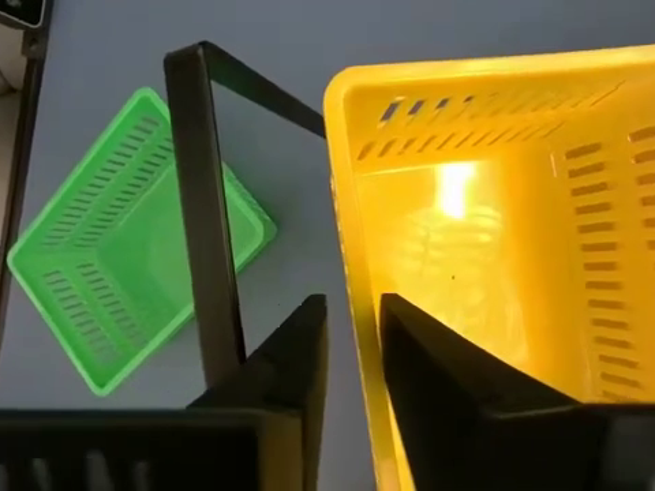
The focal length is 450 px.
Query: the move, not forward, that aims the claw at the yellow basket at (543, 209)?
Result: Right by 2.8 in, then up by 0.4 in.
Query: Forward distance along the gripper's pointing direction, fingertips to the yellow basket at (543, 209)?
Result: 2.5 in.
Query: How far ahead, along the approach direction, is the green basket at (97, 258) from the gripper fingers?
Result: 8.0 in.
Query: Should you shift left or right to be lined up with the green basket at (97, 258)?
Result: Left.
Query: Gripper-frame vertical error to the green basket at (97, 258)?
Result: Down by 2.6 in.
